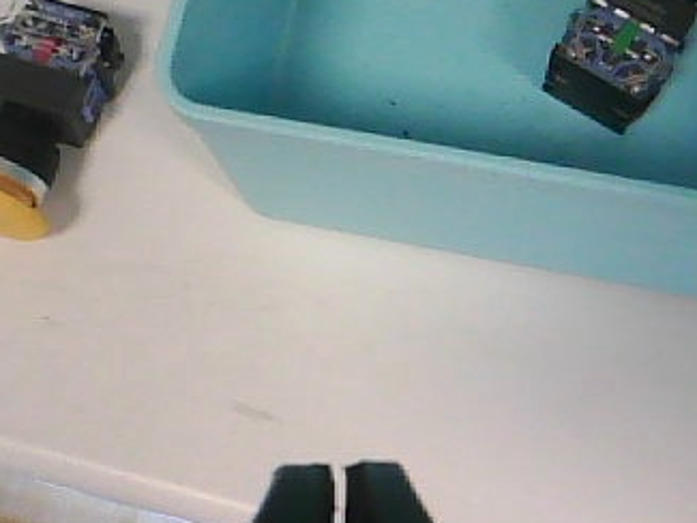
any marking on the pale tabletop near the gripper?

a faint grayish smudge

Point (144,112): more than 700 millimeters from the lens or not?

Nope.

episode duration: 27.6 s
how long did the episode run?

The episode ran 27.6 s.

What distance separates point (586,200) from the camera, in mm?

Around 273 millimeters.

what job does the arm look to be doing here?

probably sorting items into a bin

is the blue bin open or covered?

open

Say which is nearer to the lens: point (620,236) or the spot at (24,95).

Point (620,236).

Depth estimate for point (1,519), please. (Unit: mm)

1019 millimeters from the camera.

